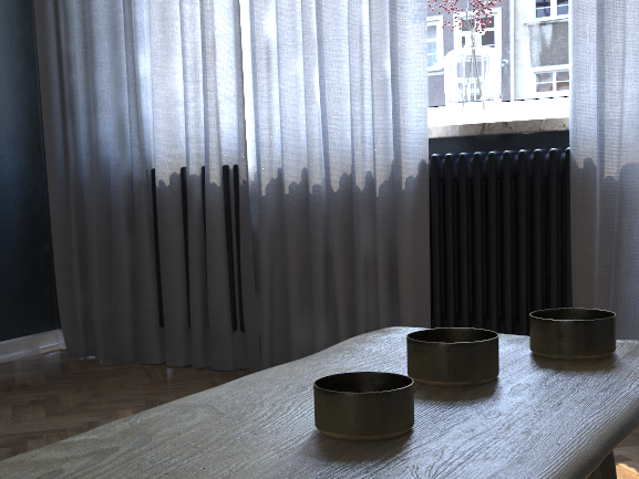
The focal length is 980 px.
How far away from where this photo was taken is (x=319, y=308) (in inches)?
129

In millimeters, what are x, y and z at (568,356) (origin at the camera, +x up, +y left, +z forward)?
(-98, -206, 824)

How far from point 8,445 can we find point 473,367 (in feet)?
7.08

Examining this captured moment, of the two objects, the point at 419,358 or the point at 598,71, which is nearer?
the point at 419,358

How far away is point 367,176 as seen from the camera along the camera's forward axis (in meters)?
3.18

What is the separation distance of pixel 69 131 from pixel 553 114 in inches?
71.2

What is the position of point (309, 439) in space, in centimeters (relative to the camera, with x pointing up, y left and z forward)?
(-12, 1, 60)

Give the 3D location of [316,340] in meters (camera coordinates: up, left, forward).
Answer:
(-0.34, 0.01, 3.29)

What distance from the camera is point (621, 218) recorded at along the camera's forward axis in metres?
2.83

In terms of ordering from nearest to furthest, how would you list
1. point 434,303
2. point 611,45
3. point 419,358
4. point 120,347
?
point 419,358 < point 611,45 < point 434,303 < point 120,347

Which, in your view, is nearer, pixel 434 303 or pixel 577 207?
pixel 577 207

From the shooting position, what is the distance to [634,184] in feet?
9.22

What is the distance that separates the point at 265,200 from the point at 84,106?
0.90 meters

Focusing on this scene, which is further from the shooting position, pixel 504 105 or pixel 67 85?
pixel 67 85

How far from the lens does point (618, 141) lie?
2.78 metres

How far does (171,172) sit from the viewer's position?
3.58m

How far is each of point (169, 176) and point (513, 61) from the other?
1259mm

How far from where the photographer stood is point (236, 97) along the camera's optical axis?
3.44m

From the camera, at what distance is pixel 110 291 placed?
12.5 feet

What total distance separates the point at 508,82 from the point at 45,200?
1.97 metres

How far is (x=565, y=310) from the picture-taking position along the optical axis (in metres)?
0.89

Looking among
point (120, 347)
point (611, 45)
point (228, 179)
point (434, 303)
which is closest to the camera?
point (611, 45)

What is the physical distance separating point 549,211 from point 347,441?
245 cm
